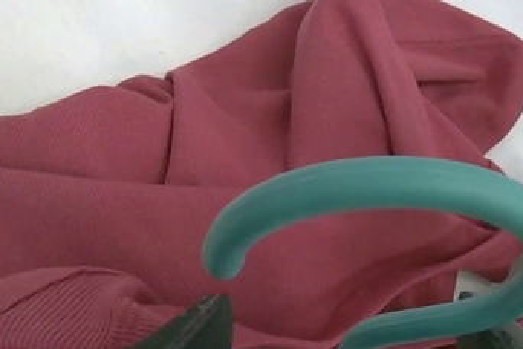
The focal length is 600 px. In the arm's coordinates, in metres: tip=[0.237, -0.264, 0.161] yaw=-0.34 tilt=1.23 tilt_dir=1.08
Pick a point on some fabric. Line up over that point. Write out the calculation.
Fabric: at (66, 213)
Where the gripper would land: (341, 310)
Error right in the picture ≈ -0.073 m
Error up in the picture ≈ 0.051 m
Picture right, in the arm's axes = (cos(yaw), sin(yaw)) = (cos(-0.34), sin(-0.34)) = (0.943, -0.333)
Picture up, in the arm's axes = (-sin(yaw), cos(yaw)) = (0.333, 0.943)
Move = error right × picture right + error up × picture up = -0.073 × (0.943, -0.333) + 0.051 × (0.333, 0.943) = (-0.052, 0.072) m
Goal = tip + move = (0.237, -0.264) + (-0.052, 0.072) = (0.185, -0.192) m
Distance to move = √((-0.052)² + 0.072²) = 0.089 m
Lined up before moving (within 0.02 m)? 0.089 ≥ 0.02, so no
